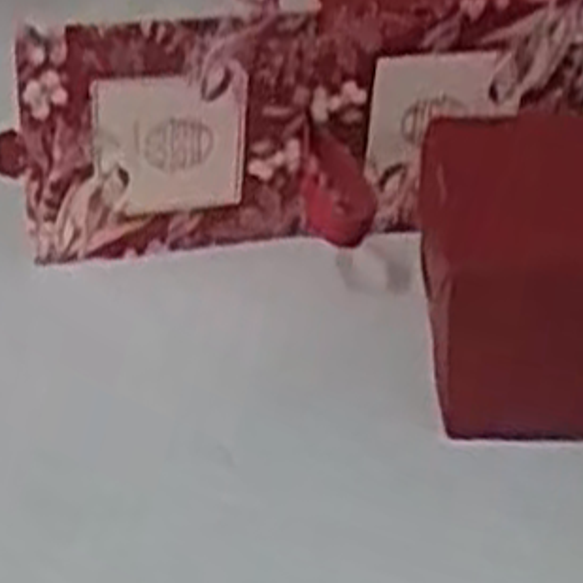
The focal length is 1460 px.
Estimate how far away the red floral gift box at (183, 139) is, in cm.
54.1
